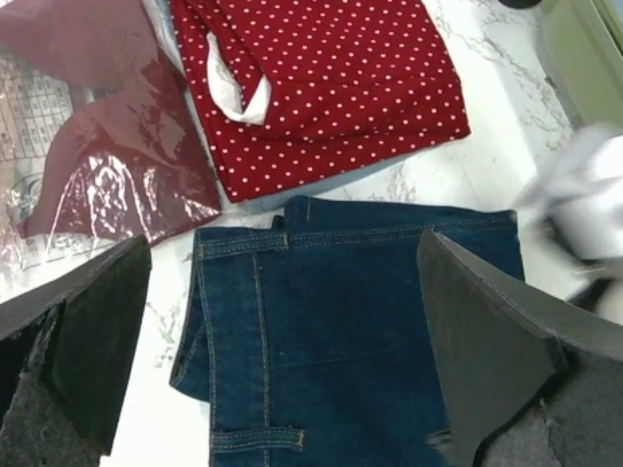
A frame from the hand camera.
If the goal is to get the maroon garment near (127, 171) nearer the photo's vertical midline, should I tap its right or left side?
A) left
B) right
A
In a left-right flipped copy of this image, is the gripper to the right or left of the luggage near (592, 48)?
A) right
B) left
A
